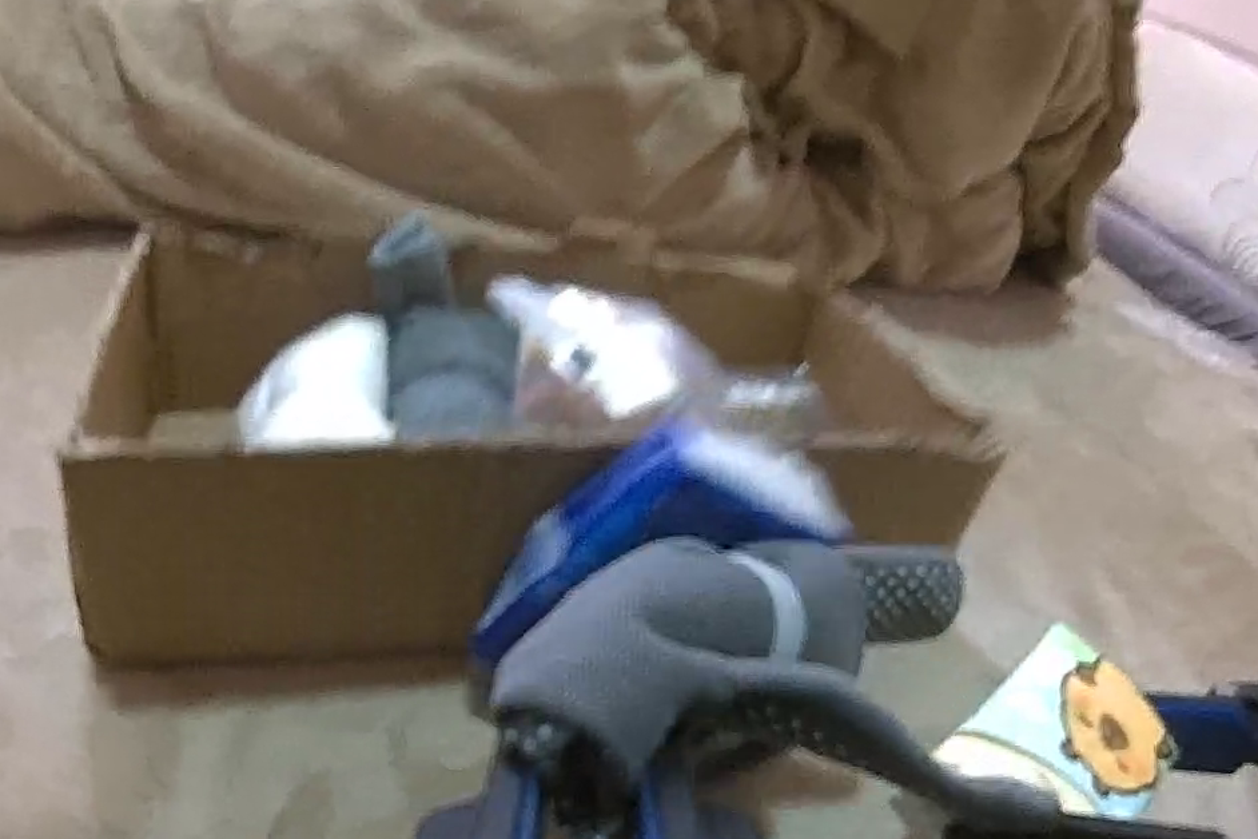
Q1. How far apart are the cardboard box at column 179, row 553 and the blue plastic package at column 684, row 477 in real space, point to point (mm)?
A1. 104 mm

